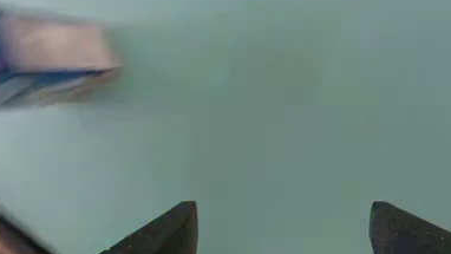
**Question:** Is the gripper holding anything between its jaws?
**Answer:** No, nothing

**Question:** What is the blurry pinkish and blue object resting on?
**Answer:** It is resting on the pale green surface.

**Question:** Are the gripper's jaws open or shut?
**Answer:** Open

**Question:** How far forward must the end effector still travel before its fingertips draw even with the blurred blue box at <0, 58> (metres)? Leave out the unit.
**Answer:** 0.138

